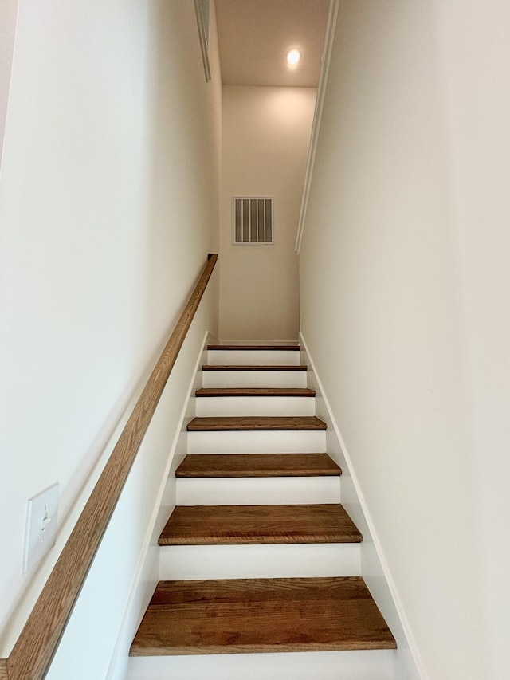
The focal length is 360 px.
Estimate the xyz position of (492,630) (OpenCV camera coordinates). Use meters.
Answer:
(0.48, 0.59, 0.74)

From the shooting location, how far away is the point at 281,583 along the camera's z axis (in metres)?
1.38

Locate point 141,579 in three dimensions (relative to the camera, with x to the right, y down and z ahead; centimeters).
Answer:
(-38, 80, 122)

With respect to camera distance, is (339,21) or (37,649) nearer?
(37,649)

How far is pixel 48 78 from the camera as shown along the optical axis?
2.21ft

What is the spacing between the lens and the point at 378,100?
1.34 m

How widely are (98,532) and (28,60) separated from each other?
88 centimetres

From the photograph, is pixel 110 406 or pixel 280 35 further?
pixel 280 35

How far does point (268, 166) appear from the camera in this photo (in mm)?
4242

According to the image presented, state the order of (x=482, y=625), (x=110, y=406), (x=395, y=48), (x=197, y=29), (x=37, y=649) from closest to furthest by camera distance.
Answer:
(x=37, y=649) → (x=482, y=625) → (x=110, y=406) → (x=395, y=48) → (x=197, y=29)

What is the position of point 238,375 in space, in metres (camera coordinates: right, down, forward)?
(-0.12, 0.26, 2.59)

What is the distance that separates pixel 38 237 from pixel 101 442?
1.74 feet

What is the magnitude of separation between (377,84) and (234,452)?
1784 mm

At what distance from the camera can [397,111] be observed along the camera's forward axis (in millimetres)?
1157

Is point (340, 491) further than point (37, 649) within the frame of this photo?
Yes

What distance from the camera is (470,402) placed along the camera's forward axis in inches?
31.3

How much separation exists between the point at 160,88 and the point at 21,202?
46.4 inches

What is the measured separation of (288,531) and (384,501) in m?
0.43

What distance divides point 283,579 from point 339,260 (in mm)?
1454

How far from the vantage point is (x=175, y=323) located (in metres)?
1.79

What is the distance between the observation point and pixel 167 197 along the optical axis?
163 centimetres

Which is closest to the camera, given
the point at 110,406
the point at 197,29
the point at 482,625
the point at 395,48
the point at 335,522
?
the point at 482,625

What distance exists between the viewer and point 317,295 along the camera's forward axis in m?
2.48
